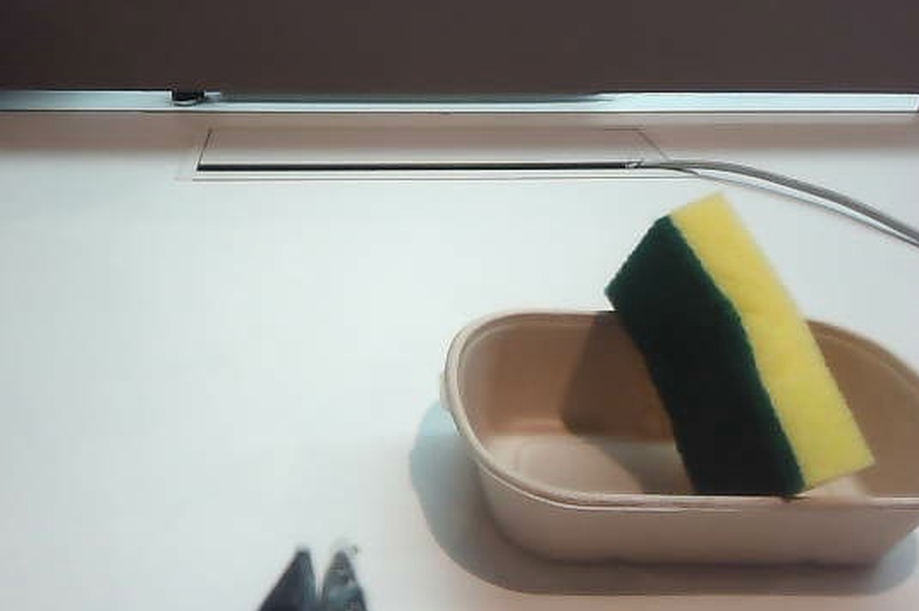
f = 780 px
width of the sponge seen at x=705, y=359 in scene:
2.5 in
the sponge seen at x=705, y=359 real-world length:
4.1 in
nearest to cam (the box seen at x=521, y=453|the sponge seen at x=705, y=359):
the sponge
